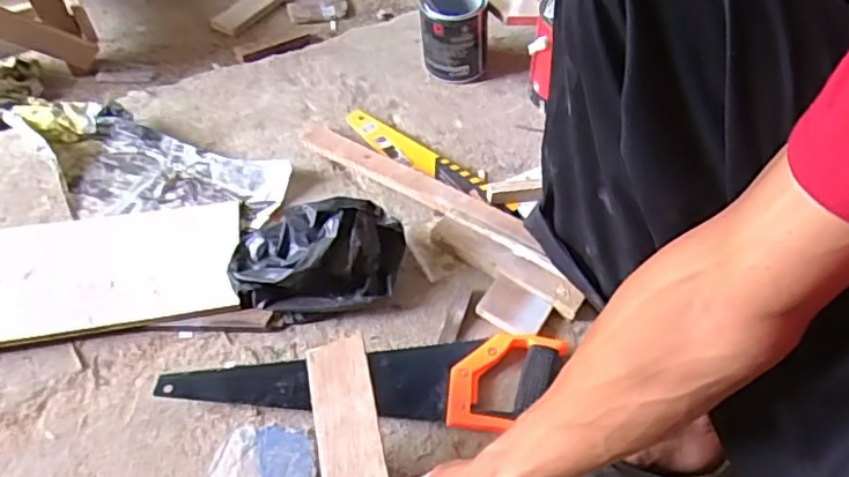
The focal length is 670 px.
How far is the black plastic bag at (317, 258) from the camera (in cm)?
81.0
